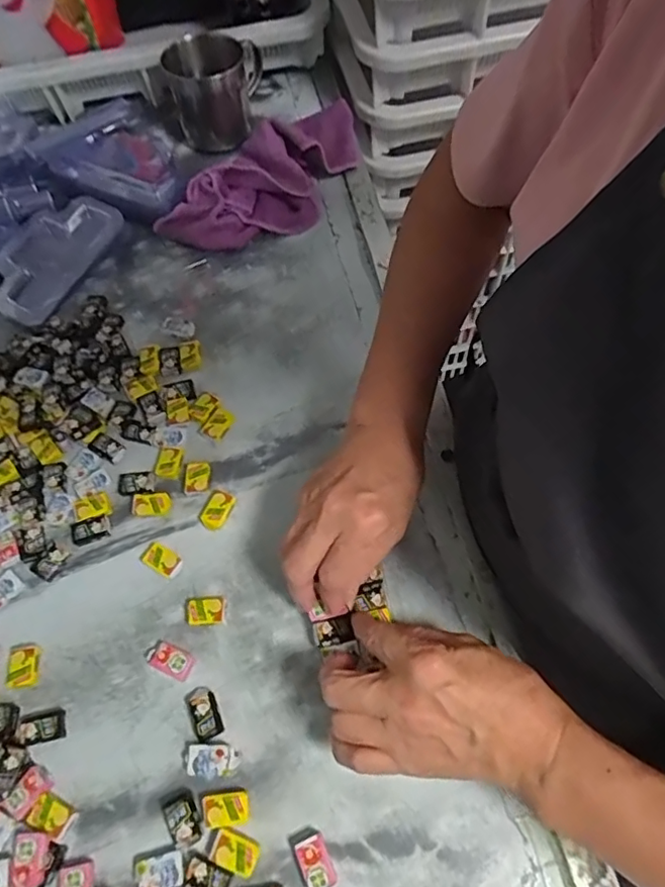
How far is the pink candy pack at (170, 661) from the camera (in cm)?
38.6
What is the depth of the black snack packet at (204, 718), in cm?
36.9
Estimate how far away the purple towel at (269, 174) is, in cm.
57.7
